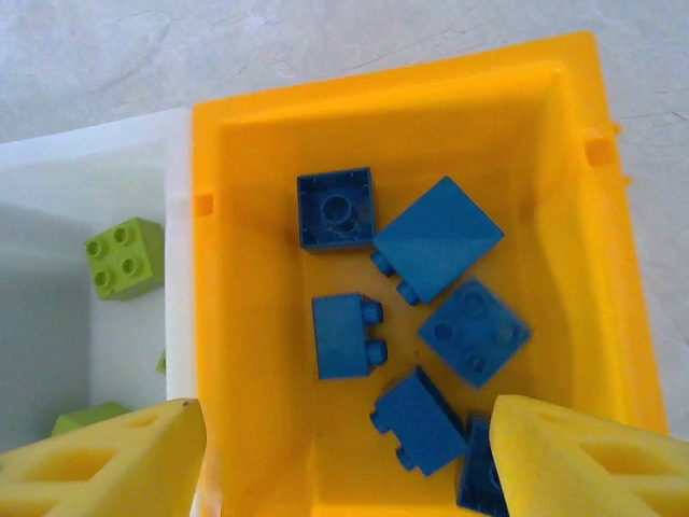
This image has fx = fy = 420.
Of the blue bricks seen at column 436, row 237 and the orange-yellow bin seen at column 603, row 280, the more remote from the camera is the blue bricks.
